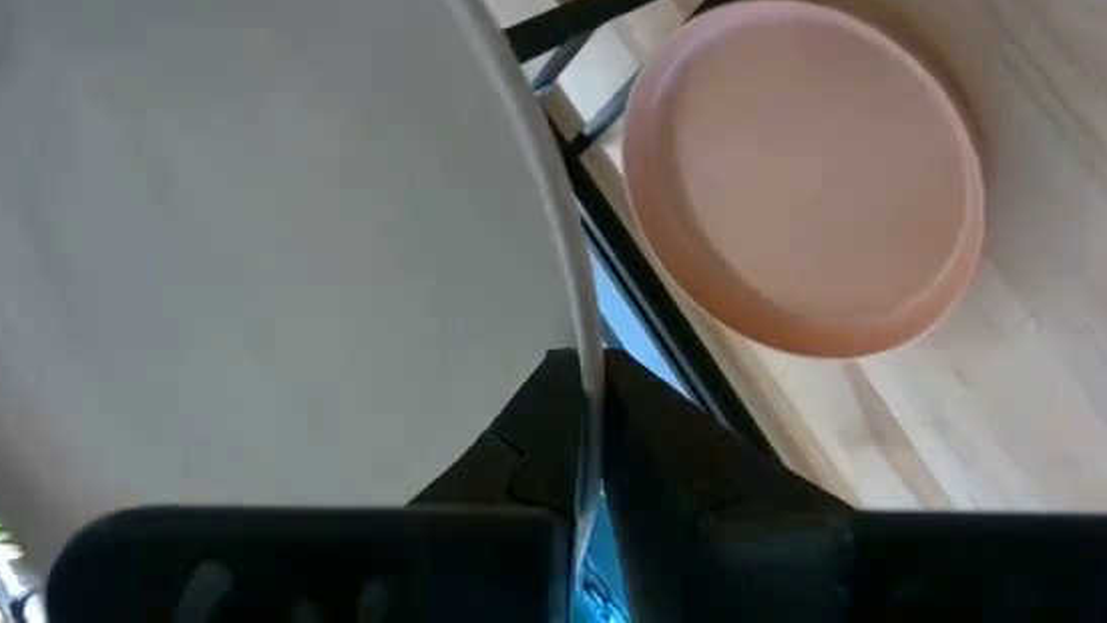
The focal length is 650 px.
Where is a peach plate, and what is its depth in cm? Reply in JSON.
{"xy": [804, 171], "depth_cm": 32.2}
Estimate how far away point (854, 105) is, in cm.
28.9
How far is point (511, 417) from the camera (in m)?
0.079
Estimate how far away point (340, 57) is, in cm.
11.0
